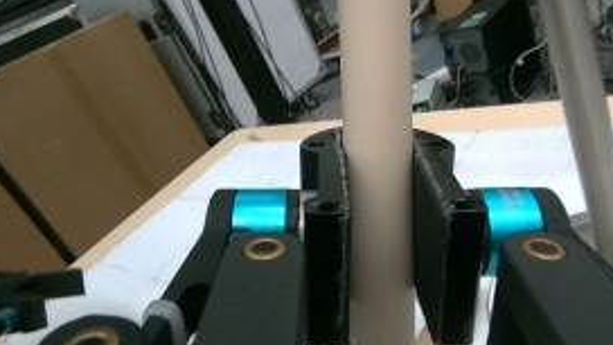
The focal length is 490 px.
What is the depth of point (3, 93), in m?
1.741
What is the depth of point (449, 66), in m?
1.748
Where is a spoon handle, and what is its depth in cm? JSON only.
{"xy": [375, 19], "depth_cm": 8.9}
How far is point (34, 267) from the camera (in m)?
1.826
